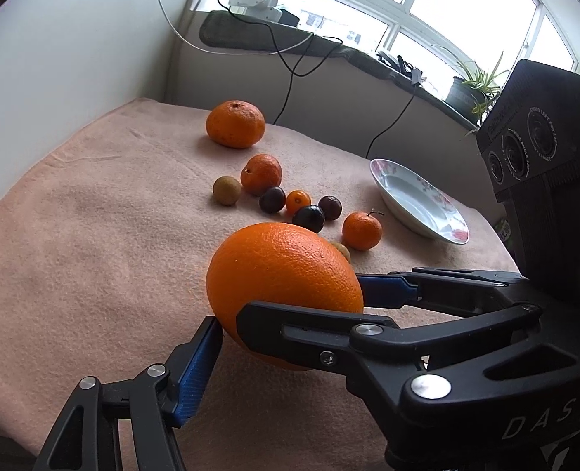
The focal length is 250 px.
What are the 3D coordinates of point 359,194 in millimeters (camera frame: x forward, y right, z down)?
(317, 89, -53)

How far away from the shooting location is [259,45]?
1.342ft

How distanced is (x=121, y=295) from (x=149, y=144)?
201 mm

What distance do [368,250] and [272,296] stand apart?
0.545ft

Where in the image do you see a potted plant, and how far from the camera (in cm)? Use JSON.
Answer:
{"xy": [473, 87], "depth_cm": 46.7}

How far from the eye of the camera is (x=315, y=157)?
356 millimetres

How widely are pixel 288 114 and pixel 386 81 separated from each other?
238mm

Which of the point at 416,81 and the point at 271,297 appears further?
the point at 416,81

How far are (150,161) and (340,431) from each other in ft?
0.919

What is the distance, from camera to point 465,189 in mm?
666

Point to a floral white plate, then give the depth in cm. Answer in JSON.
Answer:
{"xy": [419, 202], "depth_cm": 36.7}

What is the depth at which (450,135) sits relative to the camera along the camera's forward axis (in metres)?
0.548

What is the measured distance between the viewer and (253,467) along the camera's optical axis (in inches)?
3.23

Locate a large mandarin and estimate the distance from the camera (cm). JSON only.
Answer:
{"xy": [235, 124], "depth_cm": 27.2}

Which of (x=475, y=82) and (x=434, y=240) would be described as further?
(x=475, y=82)

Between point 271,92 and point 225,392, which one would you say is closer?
point 225,392

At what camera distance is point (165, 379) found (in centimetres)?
6.4

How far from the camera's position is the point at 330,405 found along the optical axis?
0.117 m

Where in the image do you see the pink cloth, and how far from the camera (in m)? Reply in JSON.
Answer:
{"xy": [89, 248], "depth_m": 0.134}

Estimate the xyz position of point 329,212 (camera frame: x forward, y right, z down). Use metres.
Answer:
(0.248, 0.039, -0.023)

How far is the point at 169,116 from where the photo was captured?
0.319 meters
